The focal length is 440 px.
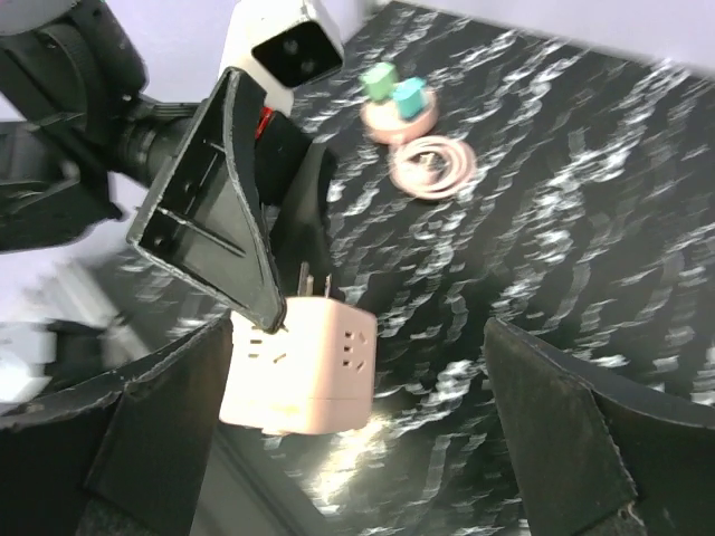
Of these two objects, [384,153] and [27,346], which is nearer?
[27,346]

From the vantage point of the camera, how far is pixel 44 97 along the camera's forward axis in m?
0.233

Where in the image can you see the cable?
(435,168)

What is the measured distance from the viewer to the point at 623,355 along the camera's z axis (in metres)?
0.424

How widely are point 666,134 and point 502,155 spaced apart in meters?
0.195

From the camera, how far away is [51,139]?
0.246 metres

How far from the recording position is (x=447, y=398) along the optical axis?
44.9 centimetres

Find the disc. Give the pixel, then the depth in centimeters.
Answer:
(391,106), 63.7 centimeters

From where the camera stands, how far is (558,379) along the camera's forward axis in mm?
94

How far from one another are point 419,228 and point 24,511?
521 millimetres

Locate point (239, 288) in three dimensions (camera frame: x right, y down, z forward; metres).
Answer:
(-0.054, 0.007, 0.194)

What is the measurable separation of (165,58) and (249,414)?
65.6cm

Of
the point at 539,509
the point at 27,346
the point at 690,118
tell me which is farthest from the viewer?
the point at 690,118

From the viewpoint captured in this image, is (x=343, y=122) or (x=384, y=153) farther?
(x=343, y=122)

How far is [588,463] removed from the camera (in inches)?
3.23

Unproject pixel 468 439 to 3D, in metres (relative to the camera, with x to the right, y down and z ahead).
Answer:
(0.104, 0.162, 0.424)

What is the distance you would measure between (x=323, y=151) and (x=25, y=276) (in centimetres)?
64.9

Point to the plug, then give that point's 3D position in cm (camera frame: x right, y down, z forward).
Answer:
(303,362), at (-2.5, 3.8, 18.4)

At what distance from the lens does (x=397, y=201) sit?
23.25 inches

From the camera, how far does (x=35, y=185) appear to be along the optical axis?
10.07 inches
